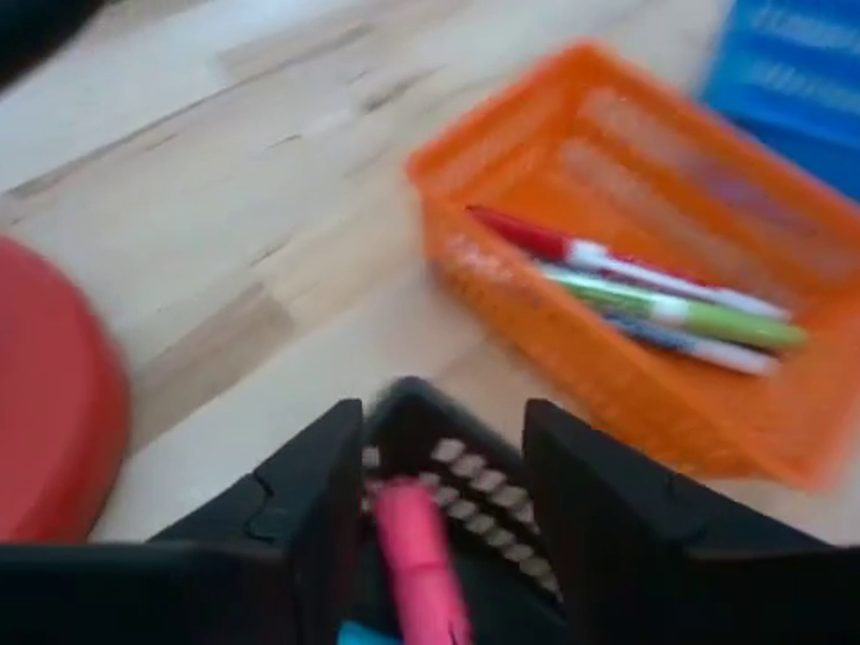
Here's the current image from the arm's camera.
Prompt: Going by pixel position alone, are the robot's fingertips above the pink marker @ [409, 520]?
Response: Yes

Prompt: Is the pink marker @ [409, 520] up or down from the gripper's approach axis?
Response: down

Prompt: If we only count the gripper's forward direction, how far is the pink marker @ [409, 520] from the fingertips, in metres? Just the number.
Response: 0.036

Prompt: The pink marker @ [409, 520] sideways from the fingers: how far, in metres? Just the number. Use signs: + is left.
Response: +0.006

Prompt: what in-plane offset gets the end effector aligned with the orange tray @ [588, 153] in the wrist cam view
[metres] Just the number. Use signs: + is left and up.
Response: (-0.075, +0.041)

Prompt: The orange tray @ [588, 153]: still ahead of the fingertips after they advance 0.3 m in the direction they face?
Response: No

